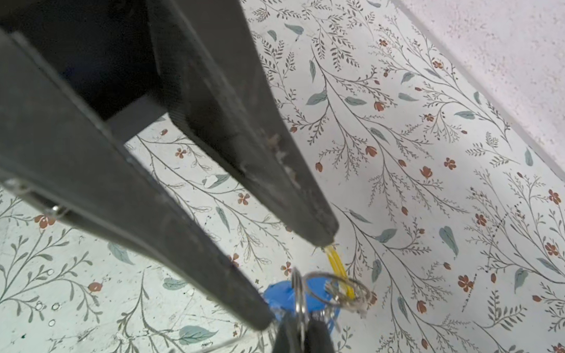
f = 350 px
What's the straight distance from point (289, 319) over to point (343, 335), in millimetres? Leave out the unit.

270

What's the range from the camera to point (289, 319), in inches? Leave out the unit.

3.7

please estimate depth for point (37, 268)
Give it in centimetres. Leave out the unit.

32.8

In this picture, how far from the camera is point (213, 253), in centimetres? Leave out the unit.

8.0

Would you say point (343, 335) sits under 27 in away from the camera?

yes

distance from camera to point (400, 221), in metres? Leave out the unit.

0.397

